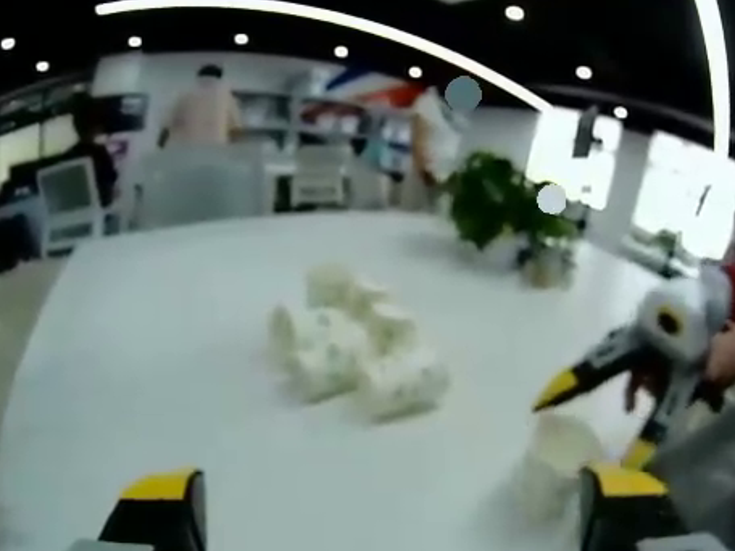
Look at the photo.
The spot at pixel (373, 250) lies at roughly 91.4 centimeters from the camera.
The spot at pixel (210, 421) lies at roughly 30.6 centimeters from the camera.
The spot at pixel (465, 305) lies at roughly 65.4 centimeters from the camera.
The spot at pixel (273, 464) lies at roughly 27.0 centimeters from the camera.
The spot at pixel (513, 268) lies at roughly 93.8 centimeters from the camera.
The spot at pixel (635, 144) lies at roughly 373.0 centimeters from the camera.
